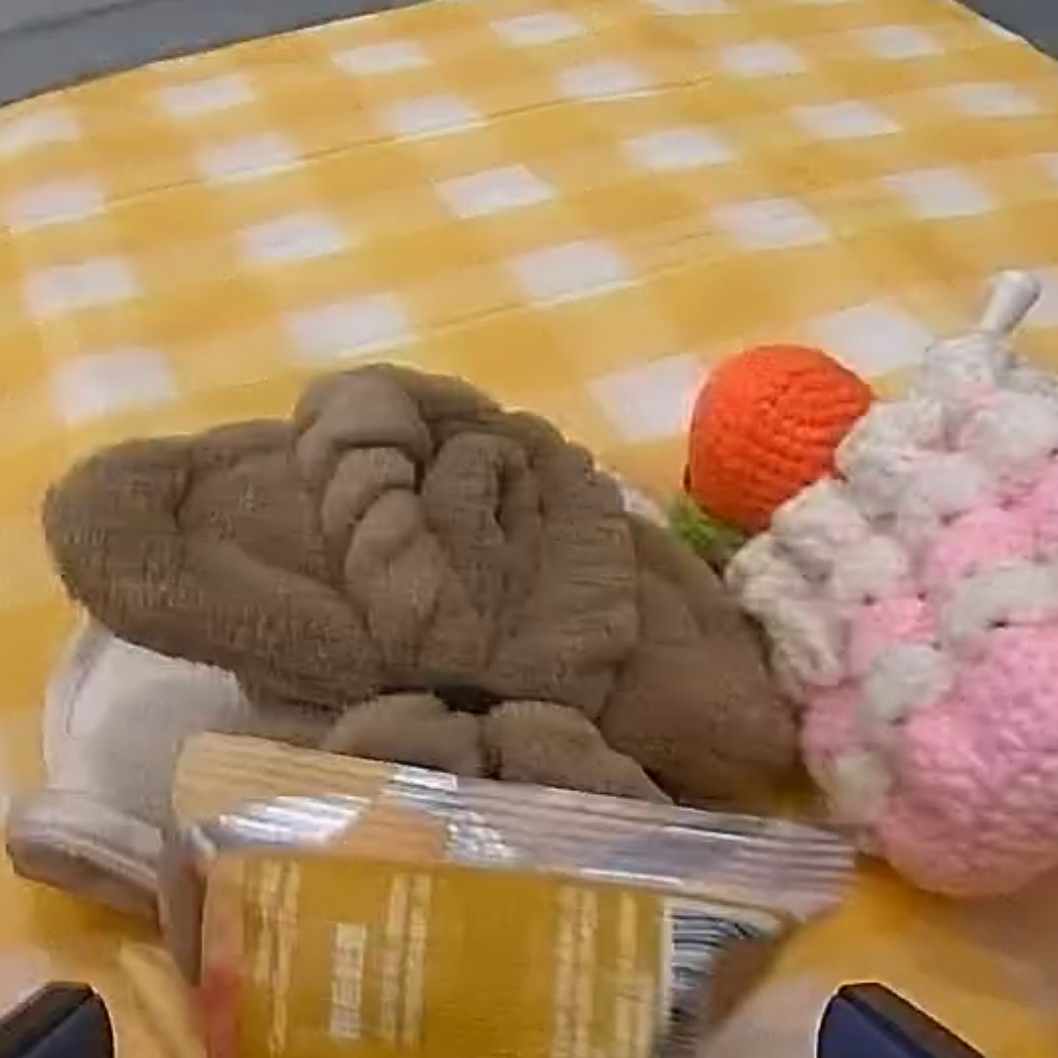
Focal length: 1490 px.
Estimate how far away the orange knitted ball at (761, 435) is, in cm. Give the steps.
Actual size ≈ 4.1 cm
Opposite edges: (711, 515), (816, 350)
Size in the image = √((816 - 711)² + (515 - 350)²) = 196 px
Depth = focal length × actual size / size in the image = 1490 × 4.1 / 196 = 31.2 cm
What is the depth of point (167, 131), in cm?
46.8
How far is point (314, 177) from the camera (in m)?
0.441
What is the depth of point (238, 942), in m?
0.181
